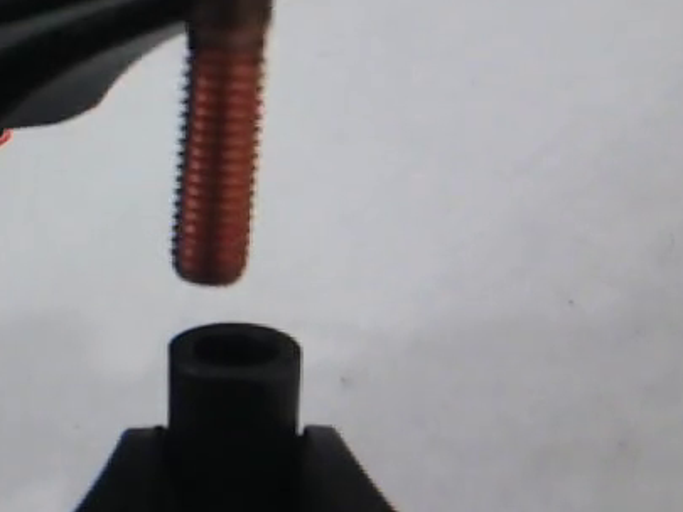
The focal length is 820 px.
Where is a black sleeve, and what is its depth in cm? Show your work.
Location: (231, 464)
Endpoints: (165, 461), (298, 464)
Apparent span = √((298 − 165)² + (464 − 461)²) = 133 px
True span ≈ 1.7 cm
Depth = focal length × true span / apparent span = 820 × 1.7 / 133 = 10.5 cm
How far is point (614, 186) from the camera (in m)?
0.31
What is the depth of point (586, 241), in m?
0.29
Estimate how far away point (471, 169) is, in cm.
34.7
